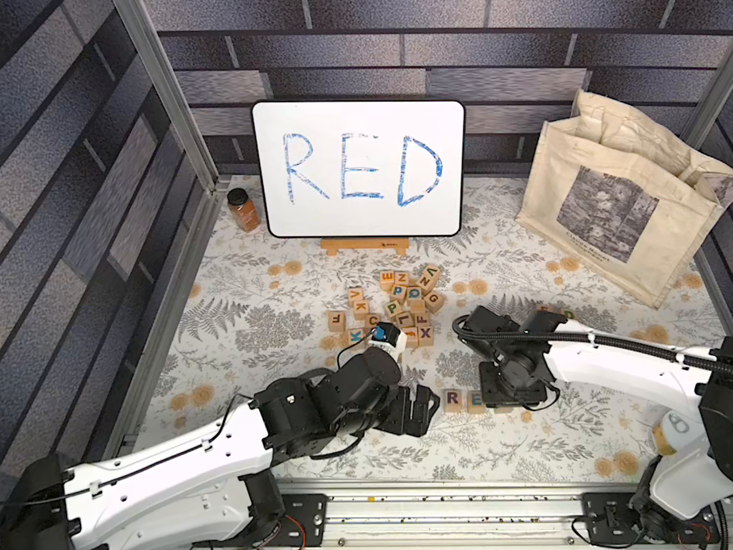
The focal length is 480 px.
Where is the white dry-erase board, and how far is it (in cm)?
(332, 168), 98.4 cm
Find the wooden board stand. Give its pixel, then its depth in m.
(401, 246), 1.058 m
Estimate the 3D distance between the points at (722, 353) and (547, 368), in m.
0.192
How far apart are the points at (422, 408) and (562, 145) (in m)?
0.546
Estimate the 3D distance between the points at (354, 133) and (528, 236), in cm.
47.0
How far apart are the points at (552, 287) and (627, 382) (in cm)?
51.2
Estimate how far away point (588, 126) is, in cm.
100.3
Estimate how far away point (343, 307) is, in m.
0.999
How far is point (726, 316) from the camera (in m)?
1.046
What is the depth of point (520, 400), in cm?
72.4
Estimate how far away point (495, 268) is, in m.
1.062
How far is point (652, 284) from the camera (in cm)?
97.4
